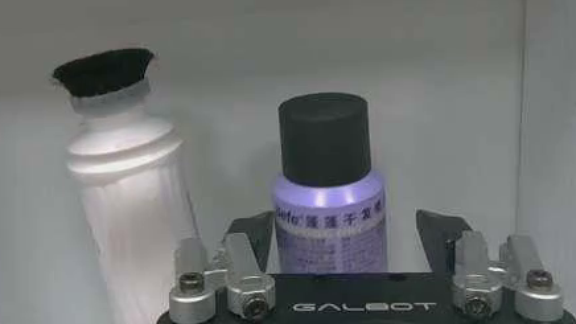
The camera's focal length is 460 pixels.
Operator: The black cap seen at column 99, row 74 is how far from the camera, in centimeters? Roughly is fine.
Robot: 14
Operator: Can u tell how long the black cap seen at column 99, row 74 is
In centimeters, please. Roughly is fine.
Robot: 3
